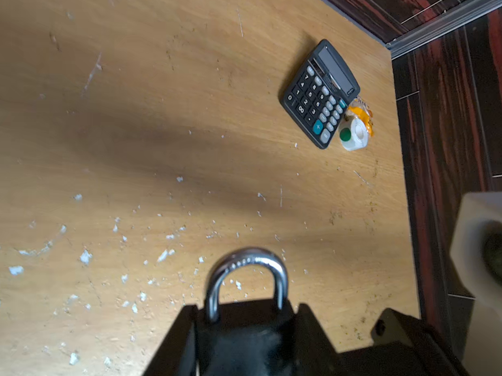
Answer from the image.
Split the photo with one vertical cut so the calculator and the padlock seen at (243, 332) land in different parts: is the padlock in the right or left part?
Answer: left
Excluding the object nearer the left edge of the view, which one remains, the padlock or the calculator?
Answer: the calculator
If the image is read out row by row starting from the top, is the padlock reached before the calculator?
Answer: no
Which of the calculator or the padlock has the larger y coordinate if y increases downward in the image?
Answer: the padlock
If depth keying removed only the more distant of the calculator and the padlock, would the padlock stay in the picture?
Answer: yes
